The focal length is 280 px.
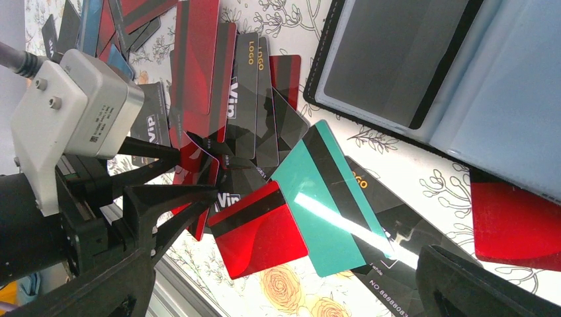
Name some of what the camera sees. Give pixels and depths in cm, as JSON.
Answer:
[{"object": "teal card", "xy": [331, 198], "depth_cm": 17.0}, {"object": "red card", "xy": [258, 231], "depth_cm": 20.8}]

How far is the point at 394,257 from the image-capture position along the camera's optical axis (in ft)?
0.50

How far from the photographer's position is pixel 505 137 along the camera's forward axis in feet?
0.36

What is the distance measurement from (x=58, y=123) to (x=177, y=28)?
147mm

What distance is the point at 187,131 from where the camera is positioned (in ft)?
0.80

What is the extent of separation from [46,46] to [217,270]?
17.69 inches

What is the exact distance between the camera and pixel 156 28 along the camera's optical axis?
0.26 meters

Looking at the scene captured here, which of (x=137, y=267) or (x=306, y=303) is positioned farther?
(x=306, y=303)

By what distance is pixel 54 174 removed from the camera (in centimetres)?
14.2

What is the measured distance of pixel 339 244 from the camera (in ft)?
0.56

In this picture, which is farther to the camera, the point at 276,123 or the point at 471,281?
the point at 276,123

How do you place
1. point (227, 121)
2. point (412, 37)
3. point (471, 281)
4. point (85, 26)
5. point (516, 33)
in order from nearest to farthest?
point (471, 281), point (516, 33), point (412, 37), point (227, 121), point (85, 26)

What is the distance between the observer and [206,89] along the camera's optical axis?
0.22 m

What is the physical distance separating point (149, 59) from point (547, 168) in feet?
0.98

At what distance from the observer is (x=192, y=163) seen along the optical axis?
242 mm

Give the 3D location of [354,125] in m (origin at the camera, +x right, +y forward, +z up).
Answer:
(0.041, 0.158, 0.020)

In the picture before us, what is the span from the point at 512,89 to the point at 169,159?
233 mm

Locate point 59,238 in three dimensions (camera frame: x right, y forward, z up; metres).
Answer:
(-0.121, 0.153, -0.042)
